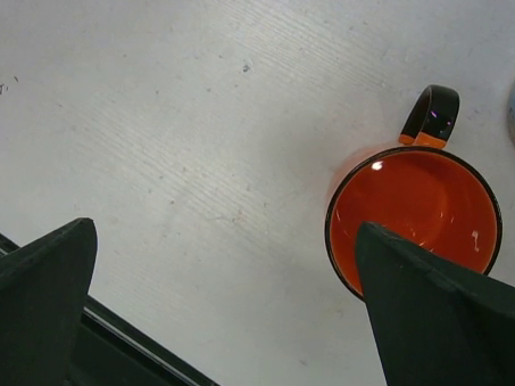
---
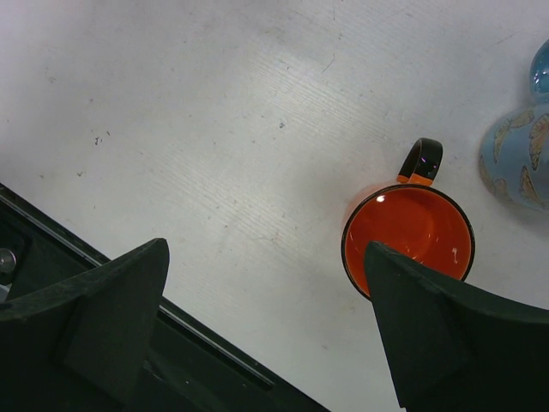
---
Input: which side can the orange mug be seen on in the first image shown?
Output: right
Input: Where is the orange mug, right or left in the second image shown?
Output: right
